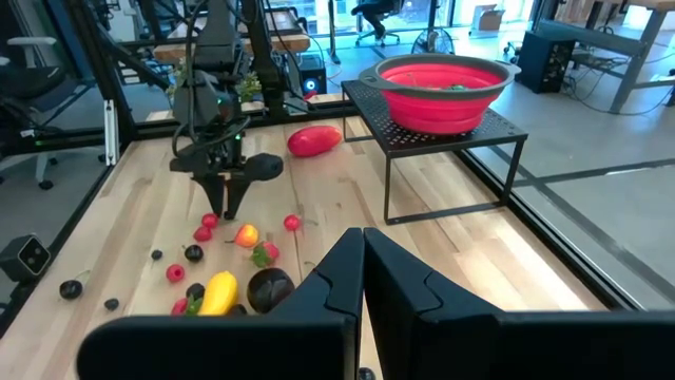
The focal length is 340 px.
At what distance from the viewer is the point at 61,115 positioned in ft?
9.700

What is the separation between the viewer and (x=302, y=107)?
0.895 m

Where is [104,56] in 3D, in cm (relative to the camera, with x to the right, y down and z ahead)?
(-48.8, -28.4, 72.1)

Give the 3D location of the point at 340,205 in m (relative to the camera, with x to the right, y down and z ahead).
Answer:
(0.010, 0.026, 0.597)

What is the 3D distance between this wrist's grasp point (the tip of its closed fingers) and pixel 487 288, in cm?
39.3

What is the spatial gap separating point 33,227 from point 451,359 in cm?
78.0

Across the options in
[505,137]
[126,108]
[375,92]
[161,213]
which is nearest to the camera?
[505,137]

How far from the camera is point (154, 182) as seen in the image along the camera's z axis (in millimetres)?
683

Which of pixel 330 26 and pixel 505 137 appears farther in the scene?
pixel 330 26

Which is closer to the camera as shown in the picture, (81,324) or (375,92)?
(81,324)

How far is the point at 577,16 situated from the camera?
131.08 inches

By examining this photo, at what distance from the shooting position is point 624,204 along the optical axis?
5.956 feet

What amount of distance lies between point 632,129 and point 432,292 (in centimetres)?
329.6

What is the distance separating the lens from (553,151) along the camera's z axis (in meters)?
2.278

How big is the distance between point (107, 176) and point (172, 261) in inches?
13.57

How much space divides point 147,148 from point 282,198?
16.50 inches

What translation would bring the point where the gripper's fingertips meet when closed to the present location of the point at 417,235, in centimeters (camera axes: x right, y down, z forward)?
(11.6, 5.1, 41.6)

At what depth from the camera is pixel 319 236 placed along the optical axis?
1.744 ft

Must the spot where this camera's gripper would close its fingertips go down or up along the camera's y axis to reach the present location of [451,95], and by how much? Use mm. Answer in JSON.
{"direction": "up", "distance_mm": 136}

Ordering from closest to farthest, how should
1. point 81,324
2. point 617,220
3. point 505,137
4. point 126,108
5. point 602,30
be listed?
point 81,324 → point 505,137 → point 126,108 → point 617,220 → point 602,30

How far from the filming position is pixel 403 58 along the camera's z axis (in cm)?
57.6

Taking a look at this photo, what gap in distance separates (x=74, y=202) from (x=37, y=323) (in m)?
0.311

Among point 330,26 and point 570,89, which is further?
point 330,26

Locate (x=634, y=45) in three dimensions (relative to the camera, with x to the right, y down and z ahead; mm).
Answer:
(2108, -1012, 2386)

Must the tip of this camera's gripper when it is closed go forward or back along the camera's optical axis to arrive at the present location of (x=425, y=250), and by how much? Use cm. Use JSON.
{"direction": "forward", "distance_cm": 39.0}

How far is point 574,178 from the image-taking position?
2024 mm

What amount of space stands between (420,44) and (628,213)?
2.594 metres
